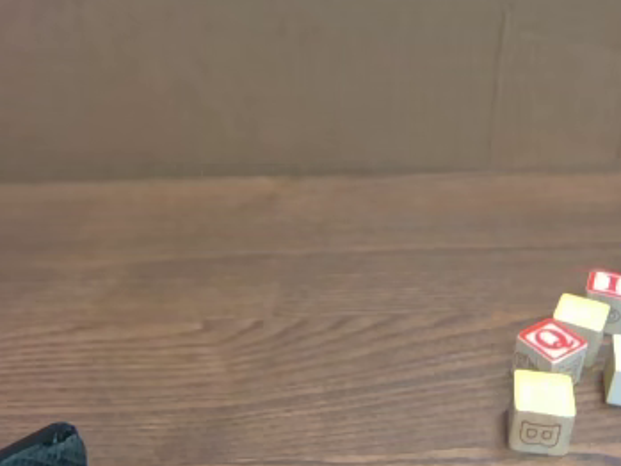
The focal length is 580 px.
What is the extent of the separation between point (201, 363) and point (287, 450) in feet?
0.300

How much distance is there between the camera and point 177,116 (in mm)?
614

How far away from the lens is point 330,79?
583mm

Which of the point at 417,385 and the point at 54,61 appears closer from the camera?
the point at 417,385

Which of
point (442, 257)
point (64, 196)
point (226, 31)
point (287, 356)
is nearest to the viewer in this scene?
point (287, 356)

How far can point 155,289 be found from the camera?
1.473ft

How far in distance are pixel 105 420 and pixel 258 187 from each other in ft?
1.042

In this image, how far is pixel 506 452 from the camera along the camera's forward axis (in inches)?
11.34

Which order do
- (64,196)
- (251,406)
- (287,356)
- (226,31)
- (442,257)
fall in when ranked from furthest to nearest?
(64,196)
(226,31)
(442,257)
(287,356)
(251,406)

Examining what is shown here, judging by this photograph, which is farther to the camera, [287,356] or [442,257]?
[442,257]

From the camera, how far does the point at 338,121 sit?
1.975ft

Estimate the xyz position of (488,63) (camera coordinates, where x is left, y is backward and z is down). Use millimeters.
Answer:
(-177, -563, -169)

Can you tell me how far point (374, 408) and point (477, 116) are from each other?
371mm

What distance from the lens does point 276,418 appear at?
32.3 cm

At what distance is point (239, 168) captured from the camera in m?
0.634

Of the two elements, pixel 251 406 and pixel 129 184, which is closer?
pixel 251 406

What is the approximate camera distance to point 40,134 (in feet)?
2.093

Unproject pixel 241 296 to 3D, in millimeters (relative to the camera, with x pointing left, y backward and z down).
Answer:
(49, -432, 47)

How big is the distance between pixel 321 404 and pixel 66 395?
149mm

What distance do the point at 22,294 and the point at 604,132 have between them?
56.3cm

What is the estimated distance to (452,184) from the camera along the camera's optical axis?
1.921ft

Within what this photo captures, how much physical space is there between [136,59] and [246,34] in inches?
4.41

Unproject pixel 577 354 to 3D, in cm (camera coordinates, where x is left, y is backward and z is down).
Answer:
(-15.2, -31.1, 6.9)
